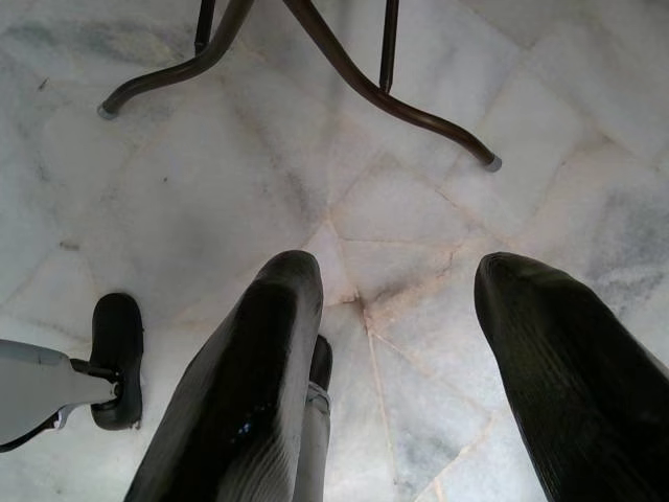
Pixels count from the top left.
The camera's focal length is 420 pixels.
[request] What distance separates pixel 108,482 from the camera?
A) 128.9 centimeters
B) 89.8 centimeters
C) 62.6 centimeters
D) 43.6 centimeters
[reply] C
[request] What's the camera depth reading for pixel 152,33?
A) 71.3 centimeters
B) 18.7 centimeters
C) 9.6 centimeters
D) 36.5 centimeters
[reply] A
[request] How far is pixel 482,252 from me, looking through this camera?
A) 254.4 centimeters
B) 130.0 centimeters
C) 66.4 centimeters
[reply] C
[request] Not the pixel distance, the real one: how far is pixel 152,33 from pixel 548,156?
A) 69.2 centimeters
B) 33.7 centimeters
[reply] A
[request] Pixel 104,72 is how far from the camera?
A) 43.6 centimeters
B) 27.0 centimeters
C) 16.7 centimeters
D) 70.5 centimeters
[reply] D
[request] Distance from camera to pixel 221,246: does it exceed 27 centimeters?
A) No
B) Yes
[reply] B
[request] Estimate the distance between the camera and pixel 466,439.
A) 233.2 centimeters
B) 62.5 centimeters
C) 120.7 centimeters
D) 32.4 centimeters
[reply] B
[request] How far is pixel 548,156 from me, looking through this camera?
A) 69.0 centimeters
B) 142.5 centimeters
C) 33.5 centimeters
[reply] A
